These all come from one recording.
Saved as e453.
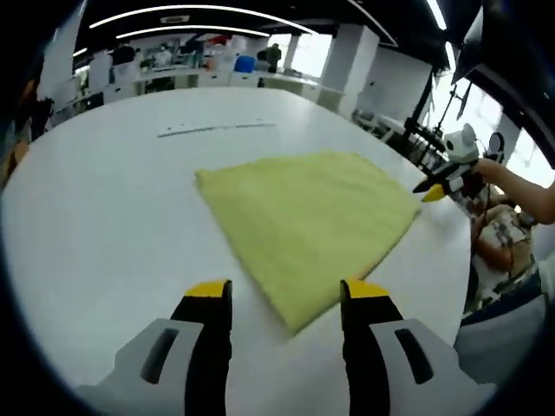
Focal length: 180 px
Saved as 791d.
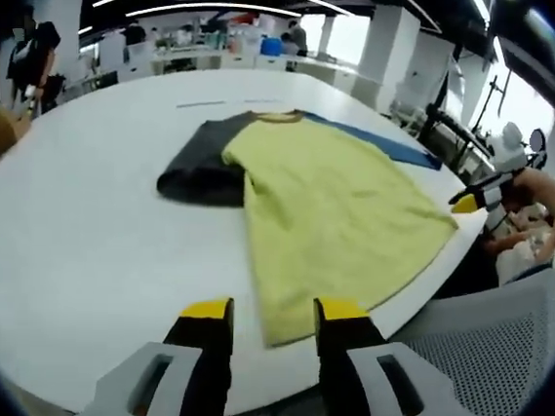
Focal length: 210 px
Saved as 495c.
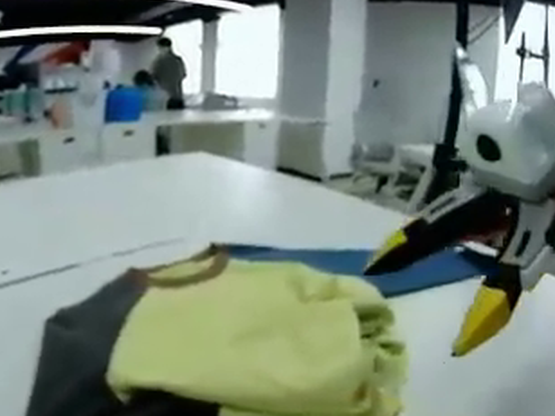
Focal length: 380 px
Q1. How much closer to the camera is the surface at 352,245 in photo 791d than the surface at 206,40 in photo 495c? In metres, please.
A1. 5.43m

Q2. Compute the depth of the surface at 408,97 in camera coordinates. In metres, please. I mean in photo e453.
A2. 3.03m

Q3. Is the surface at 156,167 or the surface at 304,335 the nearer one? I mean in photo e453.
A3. the surface at 304,335

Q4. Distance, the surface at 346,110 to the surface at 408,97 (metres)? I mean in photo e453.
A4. 1.60m

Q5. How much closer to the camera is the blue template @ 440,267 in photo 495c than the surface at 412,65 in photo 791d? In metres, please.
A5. 2.32m

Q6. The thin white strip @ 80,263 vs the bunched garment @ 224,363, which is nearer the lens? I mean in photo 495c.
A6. the bunched garment

